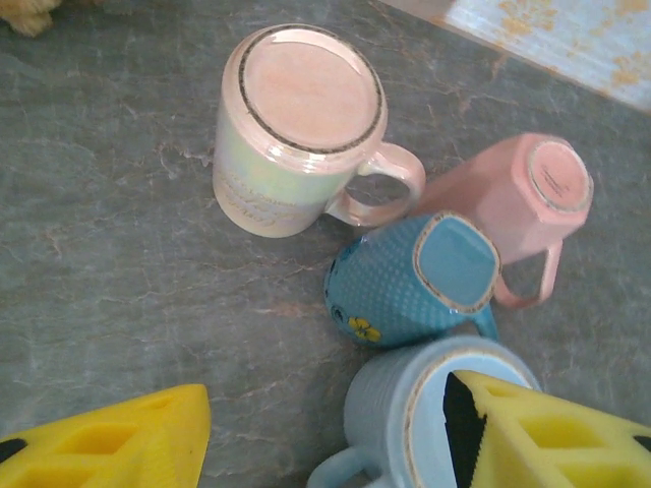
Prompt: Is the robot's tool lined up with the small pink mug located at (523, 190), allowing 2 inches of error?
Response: no

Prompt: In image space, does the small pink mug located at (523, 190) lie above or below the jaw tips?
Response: above

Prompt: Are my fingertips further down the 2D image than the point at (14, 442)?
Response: no

